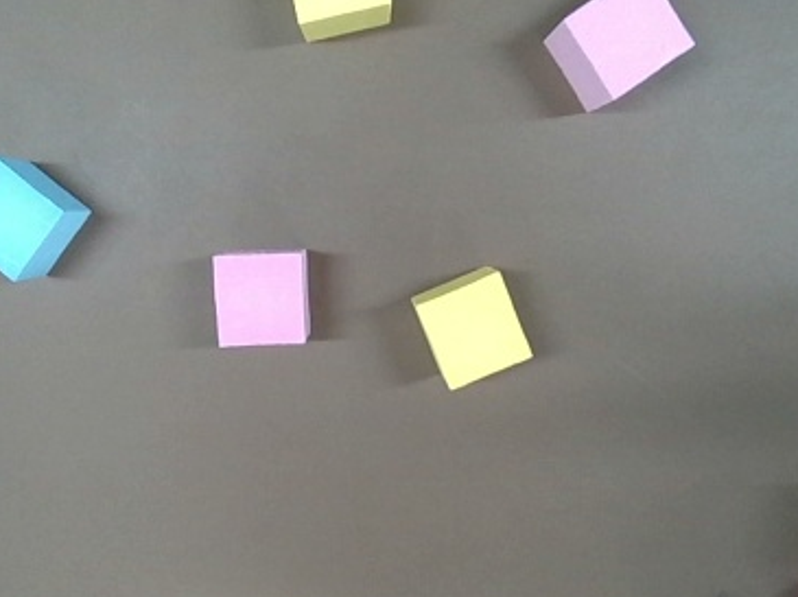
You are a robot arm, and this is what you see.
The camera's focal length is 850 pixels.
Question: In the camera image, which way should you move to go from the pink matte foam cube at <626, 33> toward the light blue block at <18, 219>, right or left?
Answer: left

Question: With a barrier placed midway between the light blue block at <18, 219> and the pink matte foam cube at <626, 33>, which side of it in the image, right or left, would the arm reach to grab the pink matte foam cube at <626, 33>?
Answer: right

